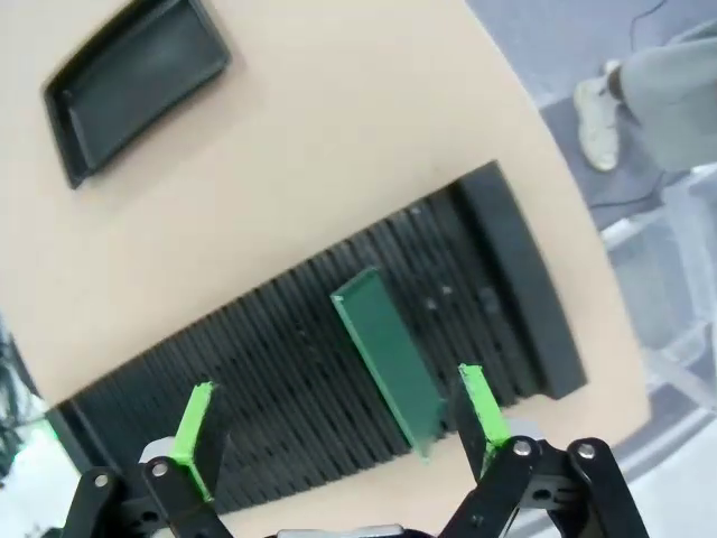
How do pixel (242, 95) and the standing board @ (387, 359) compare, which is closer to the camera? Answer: The standing board @ (387, 359)
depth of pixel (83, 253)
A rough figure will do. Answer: 337mm
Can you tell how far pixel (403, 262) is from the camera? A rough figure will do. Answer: 285mm
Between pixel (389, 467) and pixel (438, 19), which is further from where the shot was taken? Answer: Pixel (389, 467)
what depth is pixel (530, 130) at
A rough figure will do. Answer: 284mm
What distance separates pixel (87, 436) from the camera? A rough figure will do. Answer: 331mm
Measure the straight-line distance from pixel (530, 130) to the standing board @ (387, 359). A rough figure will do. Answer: 206mm
